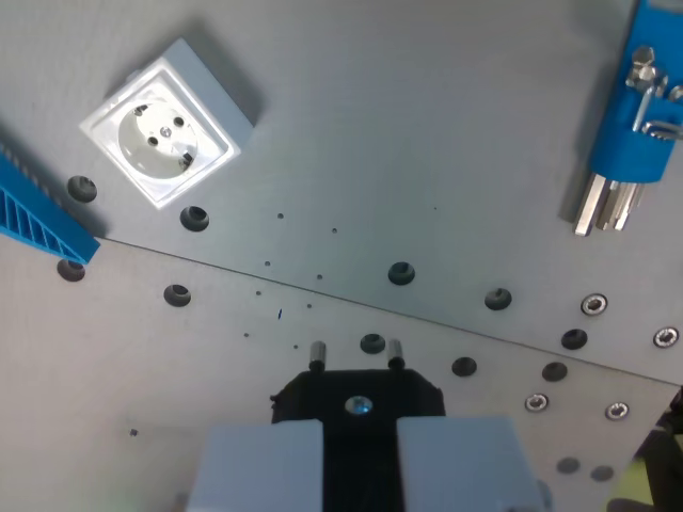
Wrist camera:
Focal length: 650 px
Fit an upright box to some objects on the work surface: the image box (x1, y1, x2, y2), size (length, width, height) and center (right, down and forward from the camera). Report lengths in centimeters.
- white power socket: [80, 39, 253, 208]; [6.2, 5.9, 5.1]; [-9.1, -7.3, 36.1] cm

